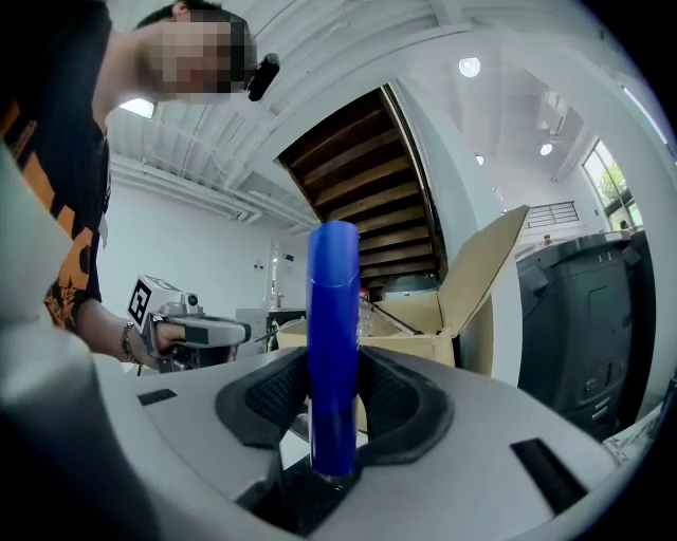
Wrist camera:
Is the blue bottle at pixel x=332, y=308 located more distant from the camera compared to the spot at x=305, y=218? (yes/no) no
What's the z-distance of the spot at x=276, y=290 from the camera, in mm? 2712
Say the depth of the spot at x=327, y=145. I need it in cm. 136.1
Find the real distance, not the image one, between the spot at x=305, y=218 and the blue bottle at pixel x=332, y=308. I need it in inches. 112.2
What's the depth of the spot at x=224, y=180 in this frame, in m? 1.821
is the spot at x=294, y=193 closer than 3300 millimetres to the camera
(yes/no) yes
